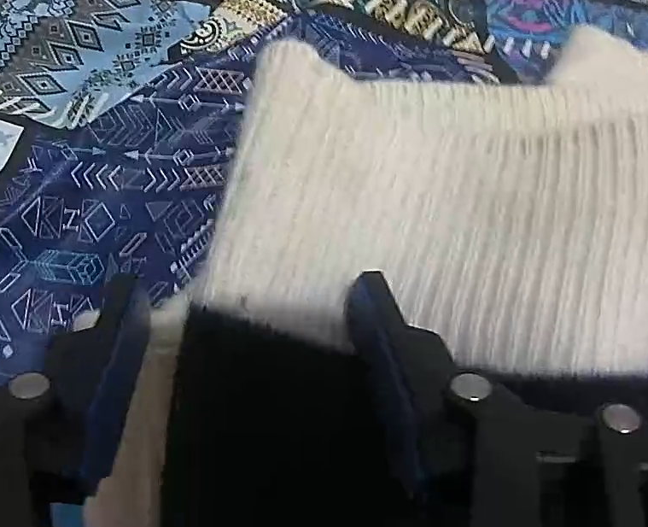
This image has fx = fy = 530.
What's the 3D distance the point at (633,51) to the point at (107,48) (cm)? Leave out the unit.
25.5

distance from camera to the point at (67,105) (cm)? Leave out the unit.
20.9

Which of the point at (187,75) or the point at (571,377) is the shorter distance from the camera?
point at (571,377)

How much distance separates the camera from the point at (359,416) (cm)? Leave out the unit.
11.7

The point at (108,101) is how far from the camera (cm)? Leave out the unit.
20.3

